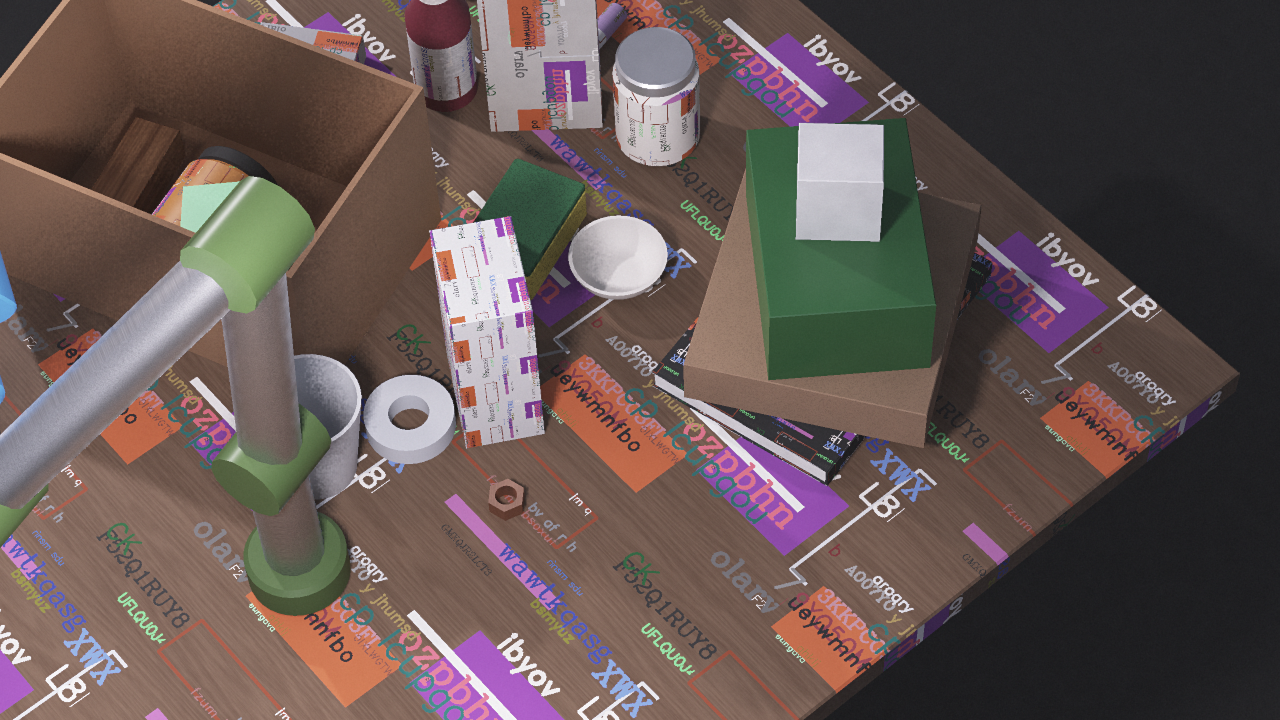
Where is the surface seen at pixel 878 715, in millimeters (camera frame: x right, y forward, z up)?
(228, 2837, -340)

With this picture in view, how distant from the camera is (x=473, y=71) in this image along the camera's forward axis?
246.6cm

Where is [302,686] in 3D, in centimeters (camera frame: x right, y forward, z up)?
(-24.8, 218.1, -24.0)

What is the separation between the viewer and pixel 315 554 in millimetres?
2186

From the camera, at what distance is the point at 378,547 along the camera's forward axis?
88.41 inches

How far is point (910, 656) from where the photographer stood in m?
2.872

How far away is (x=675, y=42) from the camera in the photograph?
2.381 metres

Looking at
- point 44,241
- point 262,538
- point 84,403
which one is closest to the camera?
point 84,403

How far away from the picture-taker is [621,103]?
94.13 inches

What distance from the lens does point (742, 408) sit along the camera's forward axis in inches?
89.80

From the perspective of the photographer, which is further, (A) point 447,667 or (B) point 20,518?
(A) point 447,667

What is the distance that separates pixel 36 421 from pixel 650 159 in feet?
2.225

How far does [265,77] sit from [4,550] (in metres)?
0.428

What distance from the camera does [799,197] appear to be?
2168 mm

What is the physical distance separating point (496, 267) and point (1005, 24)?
1.281 metres

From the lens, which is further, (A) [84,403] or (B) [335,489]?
(B) [335,489]

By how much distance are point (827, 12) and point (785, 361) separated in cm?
118.2

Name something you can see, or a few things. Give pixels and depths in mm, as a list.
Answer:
- box [488,331]: 2171 mm
